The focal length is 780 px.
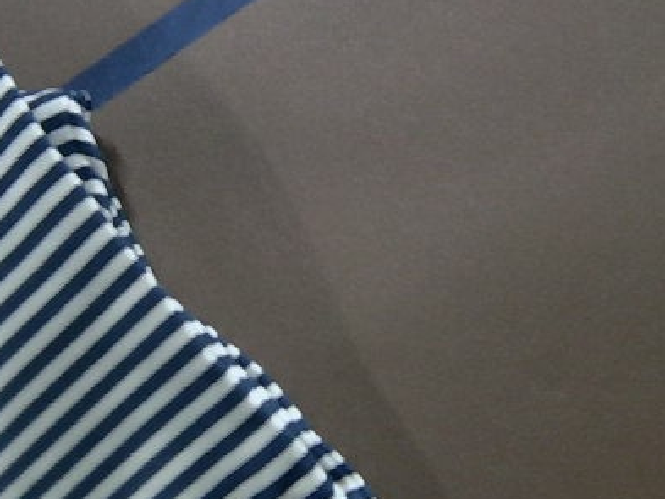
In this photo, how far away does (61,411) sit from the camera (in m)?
0.160

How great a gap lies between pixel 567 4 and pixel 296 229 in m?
0.077

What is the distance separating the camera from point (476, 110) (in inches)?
6.73

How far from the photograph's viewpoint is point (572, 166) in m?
0.168

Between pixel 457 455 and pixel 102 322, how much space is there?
3.07 inches

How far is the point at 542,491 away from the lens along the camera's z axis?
0.534 ft

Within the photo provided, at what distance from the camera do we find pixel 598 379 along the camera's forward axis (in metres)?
0.164

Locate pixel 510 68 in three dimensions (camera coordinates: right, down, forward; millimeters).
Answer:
(39, -40, 171)

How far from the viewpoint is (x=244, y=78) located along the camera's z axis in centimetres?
17.8

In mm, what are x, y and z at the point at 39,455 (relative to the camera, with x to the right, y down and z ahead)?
(-60, 42, 161)

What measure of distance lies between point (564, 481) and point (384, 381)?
0.040 metres

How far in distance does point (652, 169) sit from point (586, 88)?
2.2 centimetres

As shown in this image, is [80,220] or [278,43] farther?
[278,43]

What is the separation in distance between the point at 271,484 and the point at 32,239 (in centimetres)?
7.0

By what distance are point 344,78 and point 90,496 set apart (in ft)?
0.342

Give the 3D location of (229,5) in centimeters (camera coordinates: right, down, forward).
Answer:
(-2.4, -5.7, 18.0)

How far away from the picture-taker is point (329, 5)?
17.7cm

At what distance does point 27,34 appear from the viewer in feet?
0.604

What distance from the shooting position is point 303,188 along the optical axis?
0.570ft
